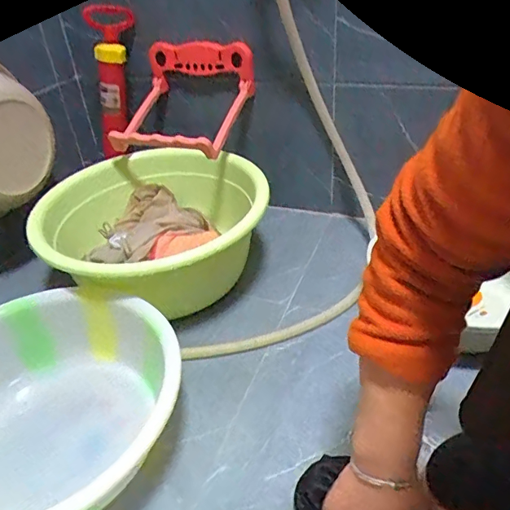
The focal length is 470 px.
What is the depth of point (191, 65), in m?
0.870
